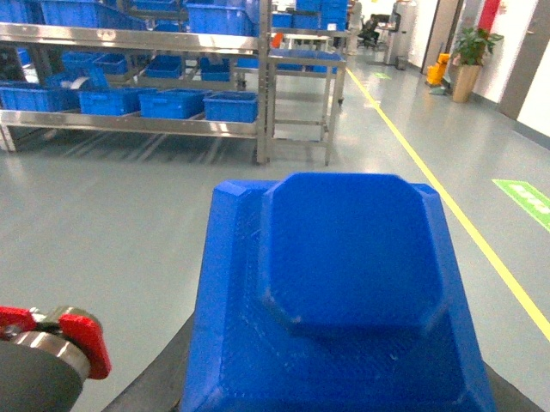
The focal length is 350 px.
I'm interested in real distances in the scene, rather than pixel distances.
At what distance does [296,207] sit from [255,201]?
1.0cm

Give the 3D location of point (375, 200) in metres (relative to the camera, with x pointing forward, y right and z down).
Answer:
(0.067, 0.018, -0.003)

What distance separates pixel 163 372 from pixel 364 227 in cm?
4.7

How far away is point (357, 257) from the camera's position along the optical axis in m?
0.063

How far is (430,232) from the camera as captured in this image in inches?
2.56

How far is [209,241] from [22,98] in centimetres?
307.0

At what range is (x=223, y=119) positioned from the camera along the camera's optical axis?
98.33 inches

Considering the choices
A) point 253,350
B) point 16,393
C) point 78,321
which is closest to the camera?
point 253,350

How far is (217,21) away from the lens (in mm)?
2155

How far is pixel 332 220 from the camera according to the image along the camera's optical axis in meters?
0.064

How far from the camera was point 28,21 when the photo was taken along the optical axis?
2.159 m

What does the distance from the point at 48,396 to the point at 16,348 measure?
0.057 meters

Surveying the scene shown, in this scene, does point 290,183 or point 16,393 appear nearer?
point 290,183

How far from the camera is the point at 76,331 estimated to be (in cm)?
37.0

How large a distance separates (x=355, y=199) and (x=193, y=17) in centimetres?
247.8

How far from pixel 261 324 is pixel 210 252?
1.6cm

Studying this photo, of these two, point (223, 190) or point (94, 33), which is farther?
point (94, 33)

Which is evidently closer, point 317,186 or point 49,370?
point 317,186

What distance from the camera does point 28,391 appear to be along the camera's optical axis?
30.9 centimetres

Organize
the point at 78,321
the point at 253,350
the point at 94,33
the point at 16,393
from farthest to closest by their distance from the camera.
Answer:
the point at 94,33, the point at 78,321, the point at 16,393, the point at 253,350

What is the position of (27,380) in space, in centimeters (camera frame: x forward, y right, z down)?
(31.4, -23.2, 15.2)

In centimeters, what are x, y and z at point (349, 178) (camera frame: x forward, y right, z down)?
(6.8, 1.3, -0.7)

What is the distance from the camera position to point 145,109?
248.4cm
